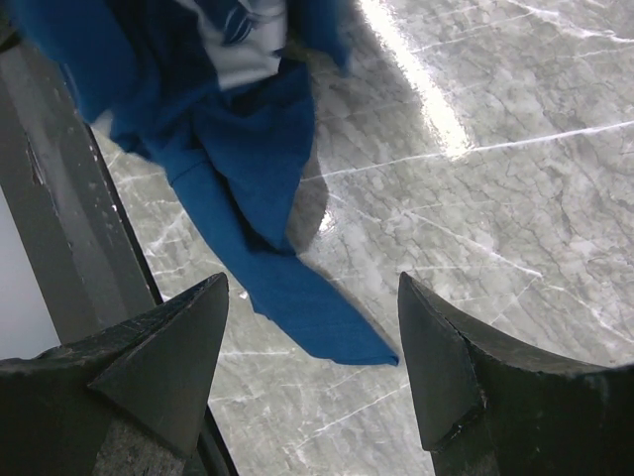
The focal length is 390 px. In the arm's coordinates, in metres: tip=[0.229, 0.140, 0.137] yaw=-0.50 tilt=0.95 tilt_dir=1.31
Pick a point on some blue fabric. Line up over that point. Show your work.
Blue fabric: pixel (232, 149)
Going straight down, the gripper lands at: (377, 268)
Error right in the image ≈ -0.089 m
Error up in the image ≈ 0.080 m
Image right, in the arm's axes = (cos(yaw), sin(yaw)) = (cos(-0.50), sin(-0.50)) = (0.878, -0.479)
Image up, in the arm's axes = (-sin(yaw), cos(yaw)) = (0.479, 0.878)
Move = error right × image right + error up × image up = -0.089 × (0.878, -0.479) + 0.080 × (0.479, 0.878) = (-0.040, 0.113) m
New position = tip + move = (0.229, 0.140) + (-0.040, 0.113) = (0.189, 0.253) m
Length of the move = √((-0.040)² + 0.113²) = 0.120 m
Already lined up (within 0.02 m)? 0.120 ≥ 0.02, so no
